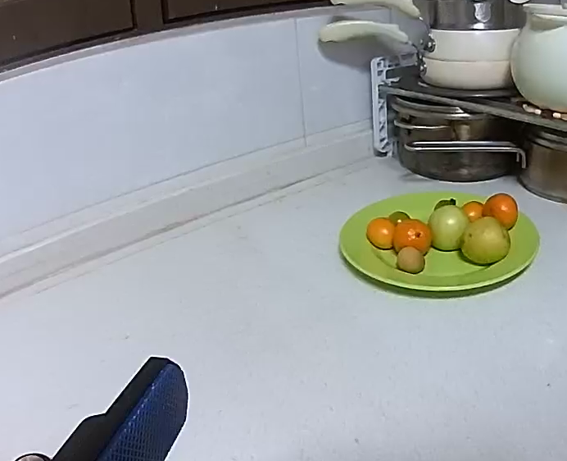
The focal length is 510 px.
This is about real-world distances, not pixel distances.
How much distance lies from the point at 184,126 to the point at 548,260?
18.93 inches

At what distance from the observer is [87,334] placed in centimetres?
48.6

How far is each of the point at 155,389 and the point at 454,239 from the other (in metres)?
0.46

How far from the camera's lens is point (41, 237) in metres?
0.59

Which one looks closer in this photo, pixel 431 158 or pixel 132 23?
pixel 132 23

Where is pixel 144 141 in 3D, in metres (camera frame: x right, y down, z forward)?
(-0.184, -0.112, 0.633)

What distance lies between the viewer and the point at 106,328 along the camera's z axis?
19.30 inches

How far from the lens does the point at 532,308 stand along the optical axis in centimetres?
42.1

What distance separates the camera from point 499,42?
24.02 inches

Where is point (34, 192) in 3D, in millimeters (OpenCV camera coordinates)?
(-313, -44, 573)

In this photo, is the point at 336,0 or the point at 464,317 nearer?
the point at 464,317

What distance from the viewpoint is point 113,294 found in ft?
1.79

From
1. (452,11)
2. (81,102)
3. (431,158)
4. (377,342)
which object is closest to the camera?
(377,342)

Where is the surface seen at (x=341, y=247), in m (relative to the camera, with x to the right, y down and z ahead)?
(0.061, 0.018, 0.535)

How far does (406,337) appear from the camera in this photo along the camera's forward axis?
420mm

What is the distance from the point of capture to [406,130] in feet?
2.35

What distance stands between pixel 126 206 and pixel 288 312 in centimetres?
28.8

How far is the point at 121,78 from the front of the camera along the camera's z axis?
1.928 feet

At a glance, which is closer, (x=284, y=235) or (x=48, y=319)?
(x=48, y=319)

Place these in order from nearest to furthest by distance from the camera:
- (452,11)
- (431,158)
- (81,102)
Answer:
(81,102), (452,11), (431,158)

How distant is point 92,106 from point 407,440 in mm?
506

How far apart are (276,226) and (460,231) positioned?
239 millimetres

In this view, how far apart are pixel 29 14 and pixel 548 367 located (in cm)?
69.6
